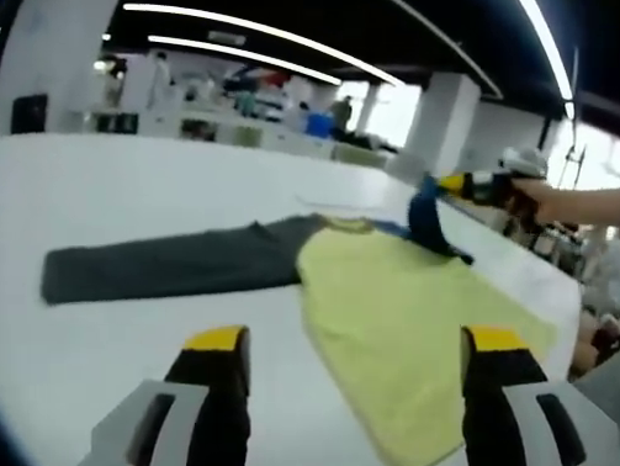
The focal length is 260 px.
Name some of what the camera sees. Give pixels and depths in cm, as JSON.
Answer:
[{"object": "white worktop", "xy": [133, 189], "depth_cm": 41.1}]

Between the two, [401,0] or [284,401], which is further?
[401,0]

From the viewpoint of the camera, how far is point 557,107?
265.0cm

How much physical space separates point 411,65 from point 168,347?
5750 mm

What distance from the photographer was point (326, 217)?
502 millimetres

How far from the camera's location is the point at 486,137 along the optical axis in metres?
3.957

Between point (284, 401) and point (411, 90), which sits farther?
point (411, 90)

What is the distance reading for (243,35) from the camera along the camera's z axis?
14.950 feet

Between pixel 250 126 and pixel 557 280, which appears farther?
pixel 250 126

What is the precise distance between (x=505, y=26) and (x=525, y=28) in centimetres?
27.2

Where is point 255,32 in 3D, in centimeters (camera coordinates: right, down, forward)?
(-138.7, -424.9, 438.5)

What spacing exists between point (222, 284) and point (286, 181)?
1.567 feet

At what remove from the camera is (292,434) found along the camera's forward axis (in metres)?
0.137

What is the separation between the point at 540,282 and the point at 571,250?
190.8 centimetres

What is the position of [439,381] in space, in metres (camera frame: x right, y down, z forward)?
(0.113, 0.141, 0.193)

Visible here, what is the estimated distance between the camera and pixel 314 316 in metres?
0.255

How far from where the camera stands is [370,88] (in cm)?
559.2

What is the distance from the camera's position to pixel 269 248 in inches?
13.91
